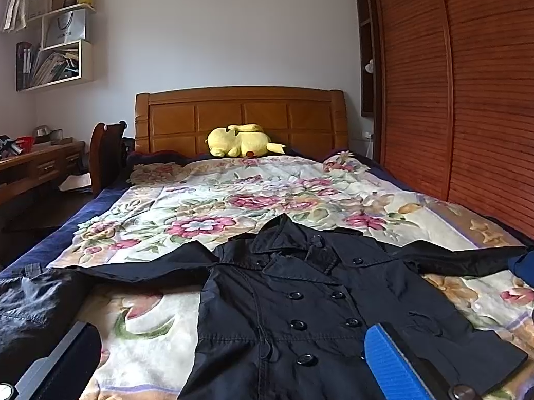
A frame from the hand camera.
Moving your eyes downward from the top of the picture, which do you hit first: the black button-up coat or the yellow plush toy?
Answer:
the yellow plush toy
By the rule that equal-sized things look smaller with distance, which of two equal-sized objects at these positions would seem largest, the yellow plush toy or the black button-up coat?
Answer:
the black button-up coat
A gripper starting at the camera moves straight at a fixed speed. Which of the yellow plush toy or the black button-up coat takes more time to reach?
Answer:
the yellow plush toy
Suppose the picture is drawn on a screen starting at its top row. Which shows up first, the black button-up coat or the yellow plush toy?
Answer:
the yellow plush toy
